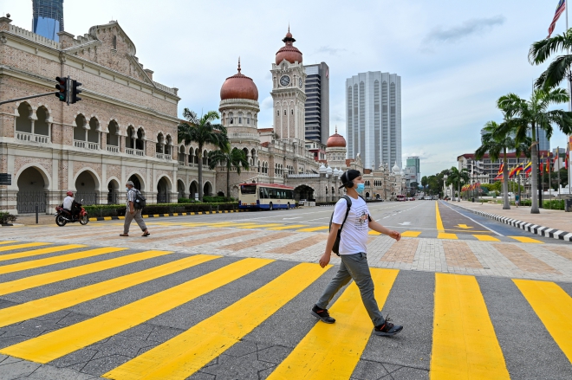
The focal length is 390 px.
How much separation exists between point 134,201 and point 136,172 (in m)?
24.1

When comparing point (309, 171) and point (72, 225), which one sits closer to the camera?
point (72, 225)

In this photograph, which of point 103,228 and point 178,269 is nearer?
point 178,269

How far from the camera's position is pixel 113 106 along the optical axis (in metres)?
32.5

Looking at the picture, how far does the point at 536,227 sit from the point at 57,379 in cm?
1777

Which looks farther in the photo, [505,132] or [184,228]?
[505,132]

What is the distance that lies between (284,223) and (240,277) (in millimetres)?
12437

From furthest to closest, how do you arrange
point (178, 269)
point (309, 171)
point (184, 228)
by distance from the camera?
point (309, 171)
point (184, 228)
point (178, 269)

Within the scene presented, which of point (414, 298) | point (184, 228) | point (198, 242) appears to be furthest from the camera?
point (184, 228)

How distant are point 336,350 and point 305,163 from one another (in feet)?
237

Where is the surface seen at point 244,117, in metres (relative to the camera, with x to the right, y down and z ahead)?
(-6.06, -10.71, 56.97)

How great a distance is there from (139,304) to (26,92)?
1042 inches

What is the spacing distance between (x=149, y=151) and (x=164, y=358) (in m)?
35.3

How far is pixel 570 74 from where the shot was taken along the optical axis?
20.1 m

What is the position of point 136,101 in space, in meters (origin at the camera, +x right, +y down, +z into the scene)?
(-13.53, -8.00, 35.03)

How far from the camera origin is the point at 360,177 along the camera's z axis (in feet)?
15.0

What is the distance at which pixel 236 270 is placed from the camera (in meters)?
7.36

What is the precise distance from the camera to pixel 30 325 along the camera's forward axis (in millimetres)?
4402

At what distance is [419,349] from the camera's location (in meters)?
3.86

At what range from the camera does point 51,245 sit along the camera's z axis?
10.4 meters

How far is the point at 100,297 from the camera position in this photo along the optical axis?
554 cm

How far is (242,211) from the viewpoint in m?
39.5

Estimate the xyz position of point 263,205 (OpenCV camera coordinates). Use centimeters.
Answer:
(-239, 162, 4025)
